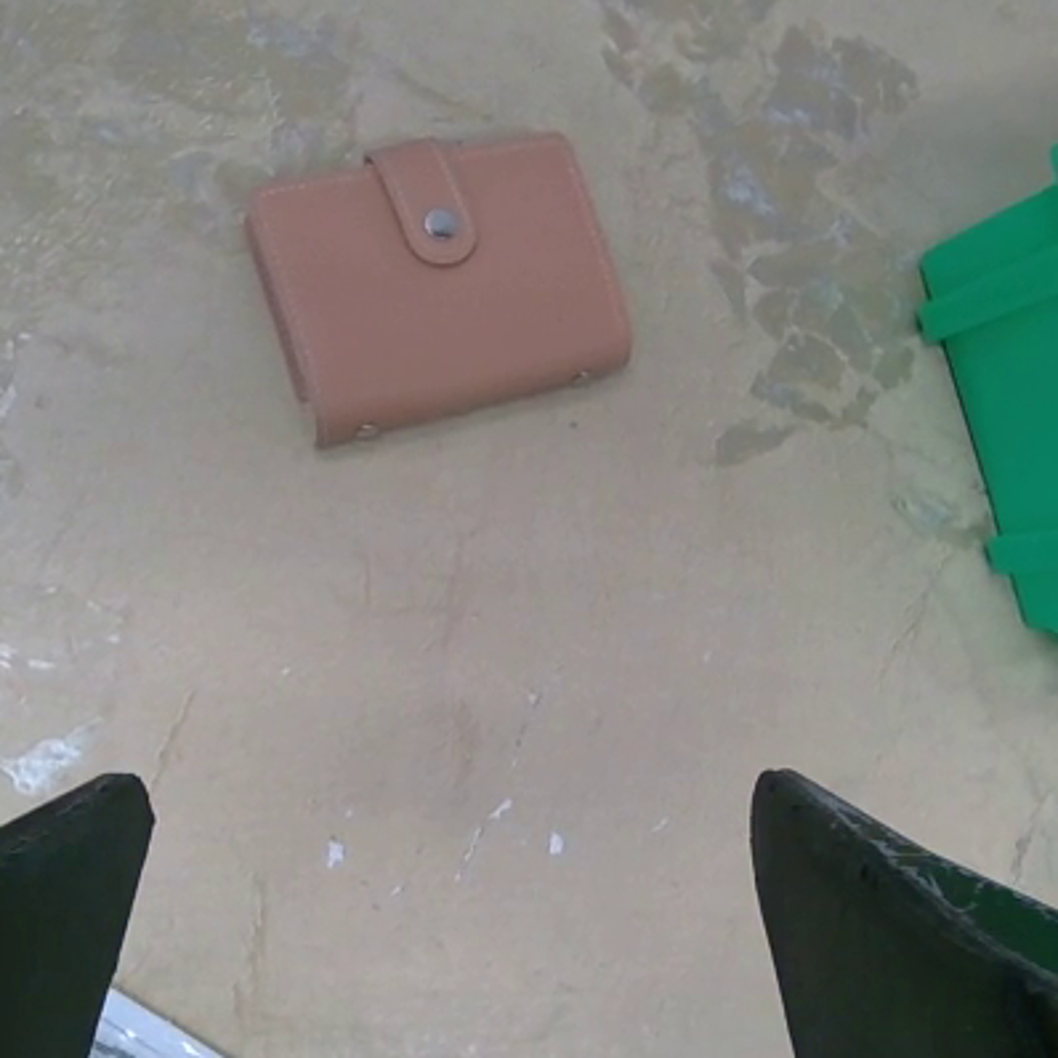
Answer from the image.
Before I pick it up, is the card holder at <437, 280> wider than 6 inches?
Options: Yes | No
No
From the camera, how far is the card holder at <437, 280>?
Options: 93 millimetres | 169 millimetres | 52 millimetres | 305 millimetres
305 millimetres
